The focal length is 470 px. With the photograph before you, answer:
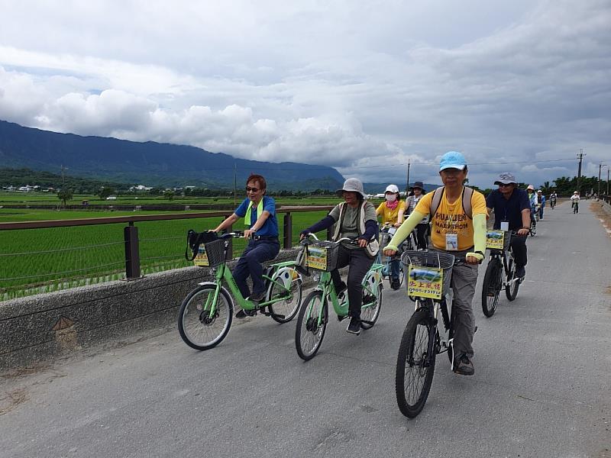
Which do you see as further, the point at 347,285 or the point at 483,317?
the point at 483,317

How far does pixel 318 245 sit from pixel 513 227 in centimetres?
345

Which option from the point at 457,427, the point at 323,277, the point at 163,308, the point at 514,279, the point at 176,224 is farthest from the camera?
the point at 176,224

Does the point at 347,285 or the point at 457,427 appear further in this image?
the point at 347,285

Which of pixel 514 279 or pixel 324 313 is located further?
pixel 514 279

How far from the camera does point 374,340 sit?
520 centimetres

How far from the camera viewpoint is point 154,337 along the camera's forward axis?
209 inches

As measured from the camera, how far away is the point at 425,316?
3.48 m

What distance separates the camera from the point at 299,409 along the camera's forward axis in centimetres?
353

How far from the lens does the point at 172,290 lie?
19.3 ft

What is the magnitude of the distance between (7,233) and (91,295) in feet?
67.6

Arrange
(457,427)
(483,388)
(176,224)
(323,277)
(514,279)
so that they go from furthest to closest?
(176,224) > (514,279) > (323,277) > (483,388) > (457,427)

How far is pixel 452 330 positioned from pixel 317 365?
4.25 feet

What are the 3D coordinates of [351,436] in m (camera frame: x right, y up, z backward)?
(0.31, -1.40, -3.14)

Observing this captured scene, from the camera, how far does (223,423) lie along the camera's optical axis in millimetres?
3330

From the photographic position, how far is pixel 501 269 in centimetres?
648

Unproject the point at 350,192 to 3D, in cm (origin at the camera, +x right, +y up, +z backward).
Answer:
(49, 39, -500)

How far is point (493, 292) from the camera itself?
614 cm

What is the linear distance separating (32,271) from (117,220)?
348 centimetres

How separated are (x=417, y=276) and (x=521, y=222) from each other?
12.9 feet

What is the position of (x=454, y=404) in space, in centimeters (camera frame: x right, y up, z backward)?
(115, -136, -361)

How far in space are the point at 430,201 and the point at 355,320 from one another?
1714 mm

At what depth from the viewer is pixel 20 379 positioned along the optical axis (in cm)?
410
